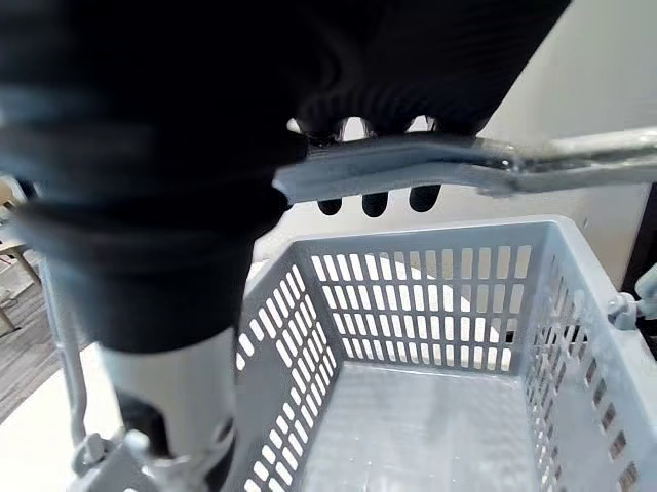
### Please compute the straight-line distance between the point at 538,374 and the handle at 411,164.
Approximately 25.4 centimetres.

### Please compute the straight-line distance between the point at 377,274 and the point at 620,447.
Approximately 22.0 centimetres.

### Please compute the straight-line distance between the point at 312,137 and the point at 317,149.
Approximately 1.0 centimetres.

